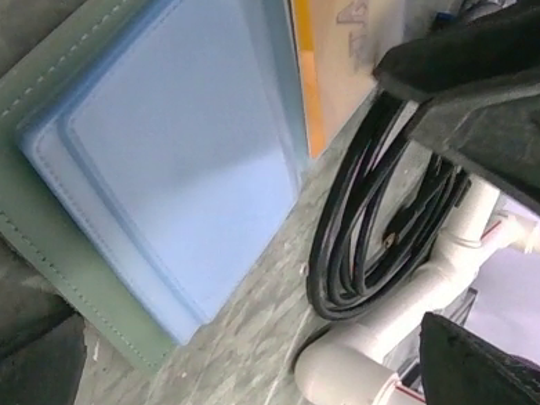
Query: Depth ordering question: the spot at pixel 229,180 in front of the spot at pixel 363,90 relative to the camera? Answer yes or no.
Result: yes
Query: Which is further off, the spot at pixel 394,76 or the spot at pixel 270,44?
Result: Seen from the camera, of the spot at pixel 394,76 and the spot at pixel 270,44 the further one is the spot at pixel 394,76.
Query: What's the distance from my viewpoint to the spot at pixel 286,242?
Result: Looking through the camera, the spot at pixel 286,242 is about 237 mm away.
